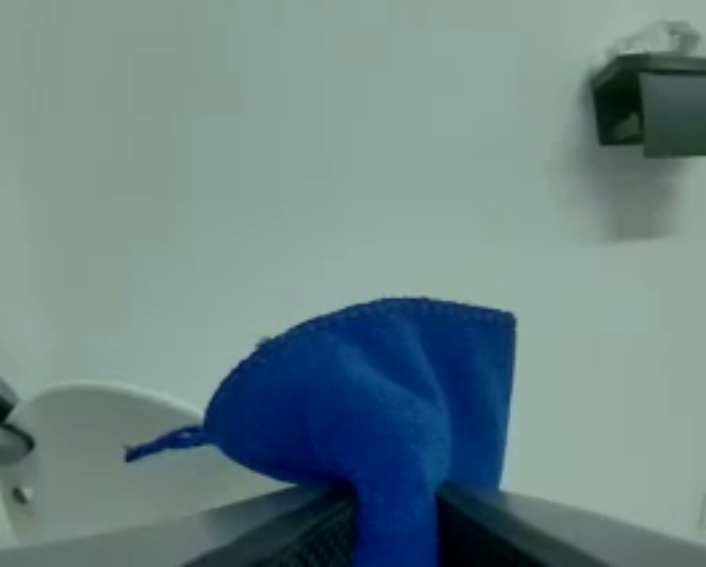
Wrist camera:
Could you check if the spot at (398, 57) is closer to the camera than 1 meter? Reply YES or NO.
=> YES
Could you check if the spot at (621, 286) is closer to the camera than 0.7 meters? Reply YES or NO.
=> YES
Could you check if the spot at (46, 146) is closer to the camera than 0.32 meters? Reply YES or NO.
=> NO
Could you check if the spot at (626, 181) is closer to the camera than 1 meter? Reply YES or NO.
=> YES
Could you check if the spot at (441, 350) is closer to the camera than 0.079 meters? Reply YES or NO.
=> NO
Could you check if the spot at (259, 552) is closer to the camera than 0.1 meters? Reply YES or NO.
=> YES
